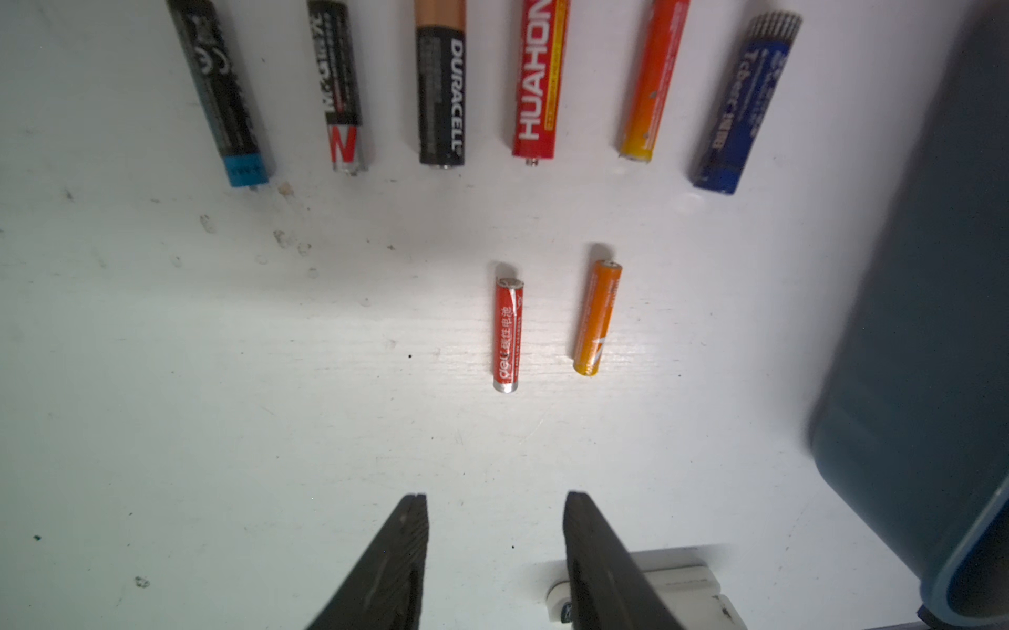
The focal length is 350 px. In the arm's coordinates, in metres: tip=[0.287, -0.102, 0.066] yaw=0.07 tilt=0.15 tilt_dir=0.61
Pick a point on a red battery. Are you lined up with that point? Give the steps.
Red battery: pixel (508, 334)
Going straight down, the gripper lands at: (482, 383)
Error right in the picture: about 0.009 m
Error up in the picture: about 0.025 m
Picture right, in the arm's axes = (cos(yaw), sin(yaw)) = (cos(0.07), sin(0.07)) = (0.998, 0.070)
Picture up, in the arm's axes = (-sin(yaw), cos(yaw)) = (-0.070, 0.998)
Move = error right * picture right + error up * picture up = 0.009 * (0.998, 0.070) + 0.025 * (-0.070, 0.998) = (0.007, 0.026) m
Goal = tip + move = (0.287, -0.102) + (0.007, 0.026) = (0.294, -0.076) m
Length of the move = sqrt(0.007^2 + 0.026^2) = 0.027 m
Lined up (within 0.02 m)? 0.027 >= 0.02, so no
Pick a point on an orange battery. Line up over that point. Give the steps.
Orange battery: pixel (596, 318)
Going straight down, the gripper lands at: (482, 383)
Error right in the picture: about 0.043 m
Error up in the picture: about 0.029 m
Picture right, in the arm's axes = (cos(yaw), sin(yaw)) = (cos(0.07), sin(0.07)) = (0.998, 0.070)
Picture up, in the arm's axes = (-sin(yaw), cos(yaw)) = (-0.070, 0.998)
Move = error right * picture right + error up * picture up = 0.043 * (0.998, 0.070) + 0.029 * (-0.070, 0.998) = (0.041, 0.032) m
Goal = tip + move = (0.287, -0.102) + (0.041, 0.032) = (0.328, -0.070) m
Length of the move = sqrt(0.041^2 + 0.032^2) = 0.052 m
Lined up to begin with (within 0.02 m)? 0.052 >= 0.02, so no
